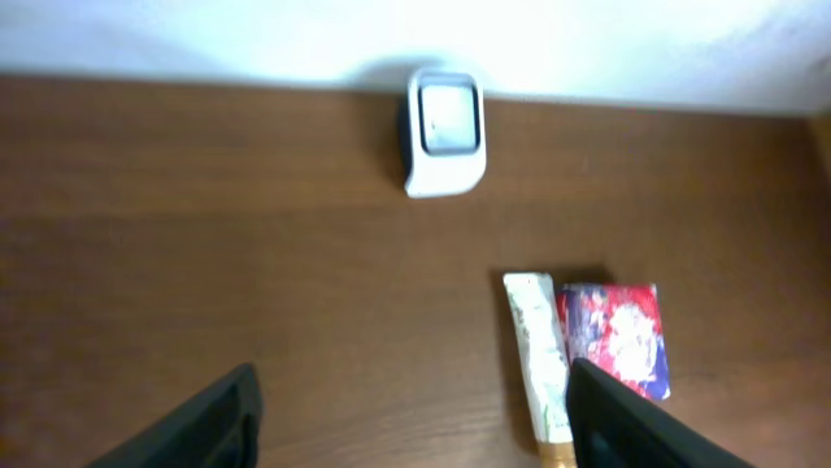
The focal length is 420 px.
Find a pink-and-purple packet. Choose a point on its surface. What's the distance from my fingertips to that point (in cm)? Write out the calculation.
Where the fingertips would meet: pixel (413, 384), depth ≈ 9.5 cm
Pink-and-purple packet: pixel (610, 317), depth ≈ 48.5 cm
Ahead = object depth − fingertip depth = 48.5 − 9.5 = 39.0 cm
Right of the fingertips ≈ 22.4 cm
Down from the fingertips ≈ 6.2 cm
Total distance = √(ahead² + right² + down²) = √(39.0² + 22.4² + 6.2²) = 45.4 cm
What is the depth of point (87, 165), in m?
0.41
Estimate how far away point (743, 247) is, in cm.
67.0
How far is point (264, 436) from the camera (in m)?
0.40
